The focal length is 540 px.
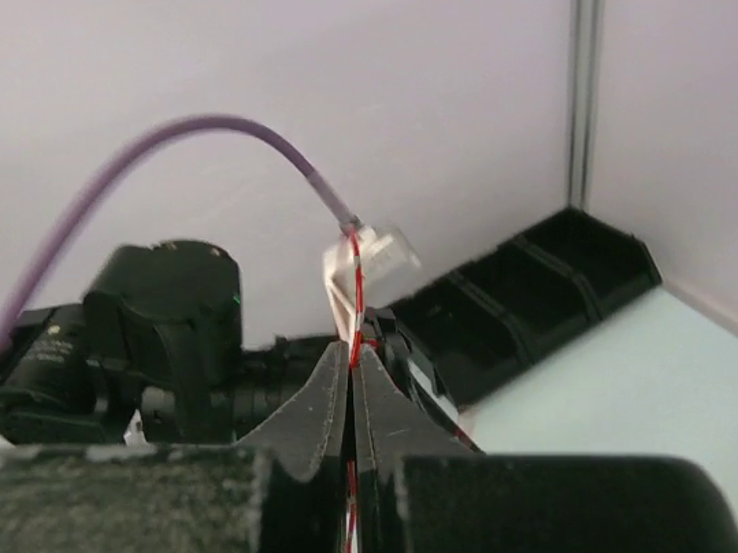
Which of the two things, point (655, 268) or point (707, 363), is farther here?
point (655, 268)

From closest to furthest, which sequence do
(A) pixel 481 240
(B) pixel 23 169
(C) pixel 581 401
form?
(B) pixel 23 169, (C) pixel 581 401, (A) pixel 481 240

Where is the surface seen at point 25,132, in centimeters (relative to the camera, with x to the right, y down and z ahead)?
(-35.2, -14.8, 53.8)

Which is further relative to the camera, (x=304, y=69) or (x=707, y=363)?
(x=707, y=363)

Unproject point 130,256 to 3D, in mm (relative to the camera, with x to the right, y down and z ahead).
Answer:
(-114, -9, 252)

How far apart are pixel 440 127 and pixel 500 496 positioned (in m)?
0.760

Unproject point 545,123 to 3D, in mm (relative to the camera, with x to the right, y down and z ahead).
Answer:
(270, -233, 831)

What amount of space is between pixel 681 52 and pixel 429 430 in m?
0.734

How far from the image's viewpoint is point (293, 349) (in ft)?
0.961

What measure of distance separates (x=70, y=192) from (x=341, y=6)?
370 mm

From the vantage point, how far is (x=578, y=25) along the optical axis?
74.8cm

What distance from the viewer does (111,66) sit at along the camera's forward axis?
542 mm

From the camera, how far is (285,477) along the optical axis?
39 mm

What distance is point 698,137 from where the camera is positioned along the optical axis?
67.8 centimetres

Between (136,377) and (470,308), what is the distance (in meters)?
0.573

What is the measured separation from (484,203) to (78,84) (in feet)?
1.914

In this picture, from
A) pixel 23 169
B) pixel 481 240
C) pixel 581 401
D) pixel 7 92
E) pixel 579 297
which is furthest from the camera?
pixel 481 240

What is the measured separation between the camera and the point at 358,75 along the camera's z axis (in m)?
0.663

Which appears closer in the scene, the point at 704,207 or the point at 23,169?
the point at 23,169

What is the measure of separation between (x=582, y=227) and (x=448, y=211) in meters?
0.213

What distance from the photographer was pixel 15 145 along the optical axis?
540 millimetres

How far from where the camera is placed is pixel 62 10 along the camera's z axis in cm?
50.0

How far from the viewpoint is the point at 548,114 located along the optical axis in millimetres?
824
